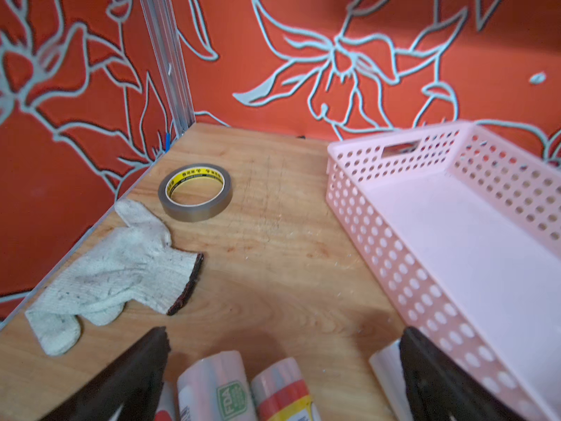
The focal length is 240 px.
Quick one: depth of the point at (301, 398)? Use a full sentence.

The point at (301, 398) sits 0.169 m from the camera.

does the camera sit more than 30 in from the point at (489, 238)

no

